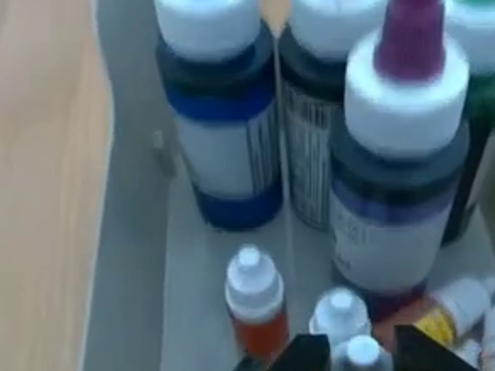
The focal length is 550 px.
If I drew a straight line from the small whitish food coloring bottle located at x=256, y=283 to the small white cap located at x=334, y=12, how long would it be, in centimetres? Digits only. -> 7.4
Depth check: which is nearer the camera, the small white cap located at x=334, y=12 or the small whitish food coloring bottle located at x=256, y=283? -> small white cap
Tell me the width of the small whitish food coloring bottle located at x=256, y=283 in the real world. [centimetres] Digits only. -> 1.7
